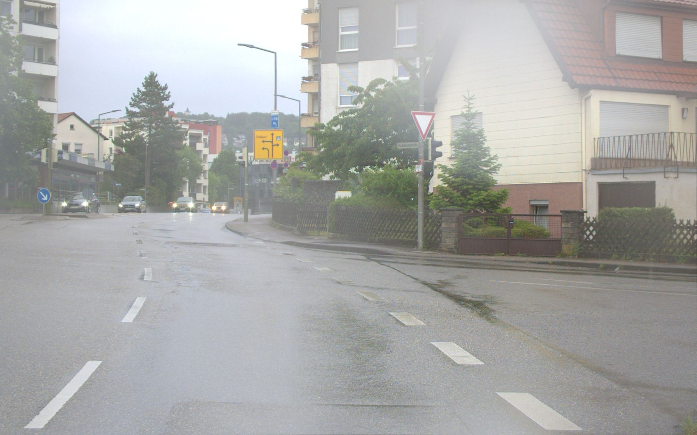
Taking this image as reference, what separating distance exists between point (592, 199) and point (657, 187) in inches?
92.0

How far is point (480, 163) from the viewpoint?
32.0 meters

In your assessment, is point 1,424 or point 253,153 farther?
point 253,153

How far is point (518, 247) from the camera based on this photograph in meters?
30.0

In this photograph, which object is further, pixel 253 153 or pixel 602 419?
pixel 253 153

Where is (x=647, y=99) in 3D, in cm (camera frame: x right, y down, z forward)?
(804, -303, 3322)

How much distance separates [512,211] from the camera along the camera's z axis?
3184cm

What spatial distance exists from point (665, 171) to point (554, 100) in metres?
4.77

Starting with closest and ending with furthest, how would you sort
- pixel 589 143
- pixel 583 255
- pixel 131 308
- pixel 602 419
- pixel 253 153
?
pixel 602 419 < pixel 131 308 < pixel 583 255 < pixel 589 143 < pixel 253 153

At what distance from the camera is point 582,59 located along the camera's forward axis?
1290 inches

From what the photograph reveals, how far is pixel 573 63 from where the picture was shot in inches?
1284

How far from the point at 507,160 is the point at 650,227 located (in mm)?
8569

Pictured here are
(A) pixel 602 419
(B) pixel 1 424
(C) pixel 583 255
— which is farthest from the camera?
(C) pixel 583 255

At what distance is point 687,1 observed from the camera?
34.6 m

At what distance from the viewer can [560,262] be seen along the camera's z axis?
2708cm

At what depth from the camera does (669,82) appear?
1328 inches

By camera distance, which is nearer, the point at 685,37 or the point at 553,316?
the point at 553,316

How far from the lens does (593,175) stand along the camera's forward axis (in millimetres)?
32687

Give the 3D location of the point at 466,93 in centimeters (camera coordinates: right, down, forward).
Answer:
(367, -363, 3796)

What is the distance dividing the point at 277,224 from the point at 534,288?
25.9 m

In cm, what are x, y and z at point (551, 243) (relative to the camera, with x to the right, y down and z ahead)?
(485, 71, 2945)

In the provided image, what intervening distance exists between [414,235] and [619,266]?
7520 millimetres

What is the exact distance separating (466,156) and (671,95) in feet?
22.6
